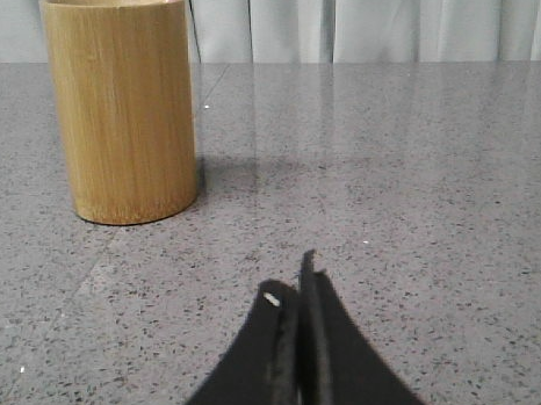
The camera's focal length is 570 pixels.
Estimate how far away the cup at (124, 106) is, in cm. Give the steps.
Real size ≈ 7.7 cm
Edge pixels: (58, 113), (191, 101)
Size in pixels = √((191 - 58)² + (113 - 101)²) = 134 px
Depth = focal length × real size / size in pixels = 570 × 7.7 / 134 = 32.8 cm
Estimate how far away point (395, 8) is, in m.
0.732
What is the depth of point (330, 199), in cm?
38.0
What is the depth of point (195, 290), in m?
0.287
